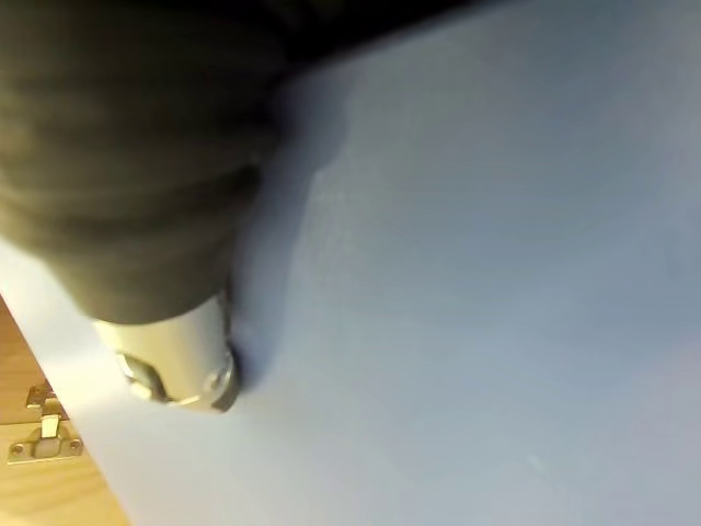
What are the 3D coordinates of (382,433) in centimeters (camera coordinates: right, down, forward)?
(1.3, 5.0, 10.6)

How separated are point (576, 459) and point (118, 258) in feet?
0.362

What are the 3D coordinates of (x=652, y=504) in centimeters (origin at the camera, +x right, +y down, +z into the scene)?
(7.3, 5.4, 7.6)

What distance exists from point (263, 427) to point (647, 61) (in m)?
0.126

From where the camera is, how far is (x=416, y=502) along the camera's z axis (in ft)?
0.385

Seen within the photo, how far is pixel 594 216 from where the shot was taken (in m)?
0.057

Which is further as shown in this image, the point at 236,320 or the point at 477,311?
the point at 236,320

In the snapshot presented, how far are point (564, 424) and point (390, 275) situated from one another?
0.183 feet

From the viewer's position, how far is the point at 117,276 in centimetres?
6.2

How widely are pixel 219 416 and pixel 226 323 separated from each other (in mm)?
69

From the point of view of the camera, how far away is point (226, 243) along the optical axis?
0.069m

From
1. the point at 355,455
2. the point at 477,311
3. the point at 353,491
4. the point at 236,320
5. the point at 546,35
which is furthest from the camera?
the point at 353,491

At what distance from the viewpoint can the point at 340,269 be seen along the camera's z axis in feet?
0.233

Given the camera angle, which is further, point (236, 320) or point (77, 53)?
point (236, 320)

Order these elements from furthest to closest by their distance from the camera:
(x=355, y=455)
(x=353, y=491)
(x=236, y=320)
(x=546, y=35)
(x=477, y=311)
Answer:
1. (x=353, y=491)
2. (x=355, y=455)
3. (x=236, y=320)
4. (x=477, y=311)
5. (x=546, y=35)

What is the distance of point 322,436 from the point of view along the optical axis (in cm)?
11.0

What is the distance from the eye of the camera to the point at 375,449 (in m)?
0.112

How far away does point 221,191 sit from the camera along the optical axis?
0.062m

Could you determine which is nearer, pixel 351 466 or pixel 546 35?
pixel 546 35

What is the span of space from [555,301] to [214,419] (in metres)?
0.133

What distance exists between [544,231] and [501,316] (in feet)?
0.061

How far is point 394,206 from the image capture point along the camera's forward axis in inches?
2.68

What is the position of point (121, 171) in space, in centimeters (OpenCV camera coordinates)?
(-3.7, -1.8, 5.7)
